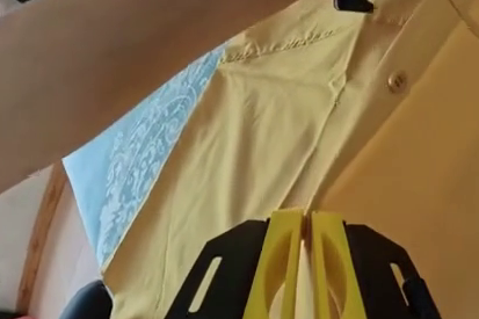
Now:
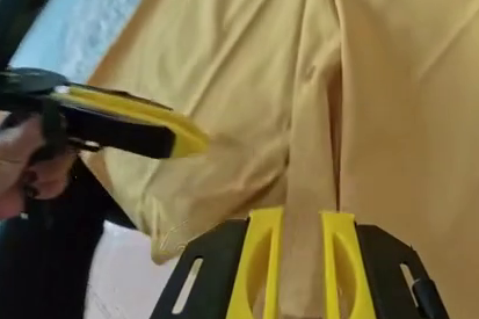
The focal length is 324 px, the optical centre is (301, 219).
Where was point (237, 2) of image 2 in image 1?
[255, 195]
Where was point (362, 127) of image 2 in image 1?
out of view
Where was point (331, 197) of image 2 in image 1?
out of view
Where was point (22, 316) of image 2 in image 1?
out of view
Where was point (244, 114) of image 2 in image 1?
out of view
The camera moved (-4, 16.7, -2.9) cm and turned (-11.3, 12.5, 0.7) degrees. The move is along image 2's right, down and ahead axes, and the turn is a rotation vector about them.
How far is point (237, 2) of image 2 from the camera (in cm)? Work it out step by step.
Same point in image 1: (255, 195)
Lens distortion: too large to triangulate
Estimated depth: about 32.0 cm
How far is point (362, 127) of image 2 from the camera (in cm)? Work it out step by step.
Same point in image 1: out of view, so can't triangulate
Estimated depth: about 25.0 cm
